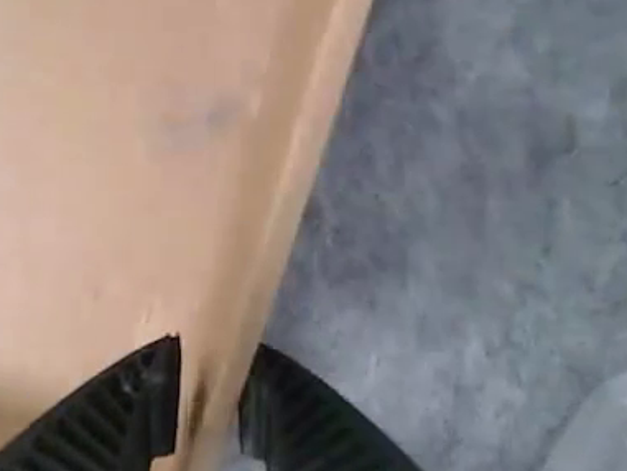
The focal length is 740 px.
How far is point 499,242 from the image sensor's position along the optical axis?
16.8cm

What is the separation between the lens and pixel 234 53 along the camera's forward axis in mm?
150

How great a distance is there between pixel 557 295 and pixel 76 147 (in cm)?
11.1

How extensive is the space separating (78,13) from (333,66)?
0.07 m

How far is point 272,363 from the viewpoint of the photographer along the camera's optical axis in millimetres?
121

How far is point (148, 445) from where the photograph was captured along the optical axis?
11.5cm

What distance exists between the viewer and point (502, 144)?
0.16 meters

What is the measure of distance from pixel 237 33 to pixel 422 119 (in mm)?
43

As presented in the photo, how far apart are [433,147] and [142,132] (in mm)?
62

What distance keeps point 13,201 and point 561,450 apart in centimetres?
13.8

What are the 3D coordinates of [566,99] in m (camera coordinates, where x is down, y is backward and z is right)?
(-0.029, -0.165, 0.054)

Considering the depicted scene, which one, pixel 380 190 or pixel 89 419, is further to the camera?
pixel 380 190

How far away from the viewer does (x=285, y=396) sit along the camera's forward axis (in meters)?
0.12

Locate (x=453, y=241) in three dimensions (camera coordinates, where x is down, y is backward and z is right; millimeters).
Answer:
(1, -166, 31)

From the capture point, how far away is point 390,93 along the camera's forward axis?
0.519 feet

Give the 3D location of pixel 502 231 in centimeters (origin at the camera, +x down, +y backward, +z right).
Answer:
(-0.1, -16.7, 4.1)

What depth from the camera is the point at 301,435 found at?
0.11 metres

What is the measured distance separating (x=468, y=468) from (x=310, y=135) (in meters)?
0.11

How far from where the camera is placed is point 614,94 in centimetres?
16.5

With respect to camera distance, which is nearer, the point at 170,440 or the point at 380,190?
the point at 170,440
